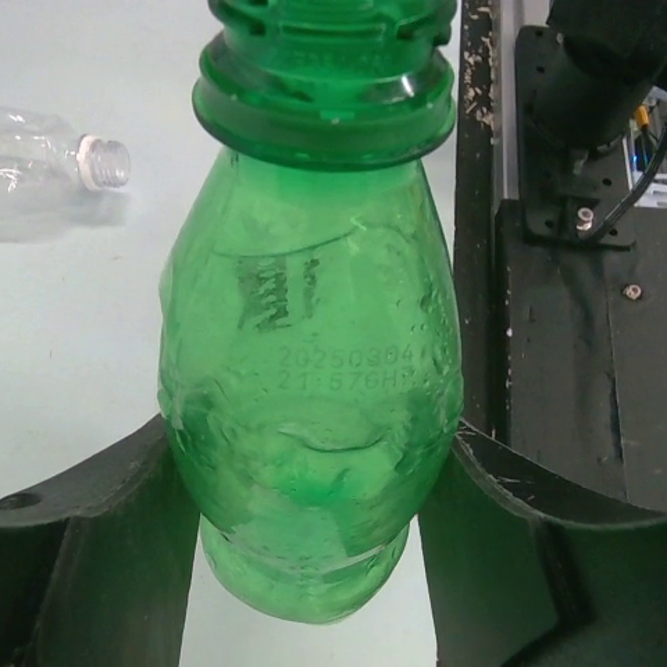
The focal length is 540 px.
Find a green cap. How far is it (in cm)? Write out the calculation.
Position in the image: (311, 84)
Edges: (196, 85), (452, 85)
Span in the image = 452 - 196 = 256 px
Real span ~ 3.4 cm
Depth = focal length * real span / span in the image = 540 * 3.4 / 256 = 7.2 cm
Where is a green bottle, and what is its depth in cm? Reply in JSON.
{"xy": [311, 378], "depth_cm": 8.3}
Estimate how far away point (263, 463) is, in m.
0.091
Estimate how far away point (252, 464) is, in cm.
9.2
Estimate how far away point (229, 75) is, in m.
0.068
